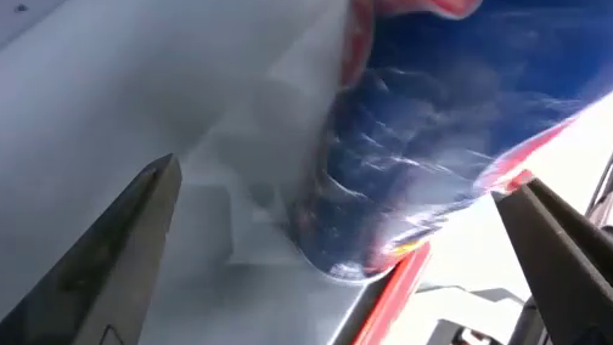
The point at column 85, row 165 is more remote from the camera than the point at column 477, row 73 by 16.8 cm.
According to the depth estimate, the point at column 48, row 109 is 25.5 cm from the camera.
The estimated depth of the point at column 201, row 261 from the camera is 22.0 cm.
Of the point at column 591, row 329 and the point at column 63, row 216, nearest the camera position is the point at column 591, row 329.
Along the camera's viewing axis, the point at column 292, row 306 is 21.2 cm out.
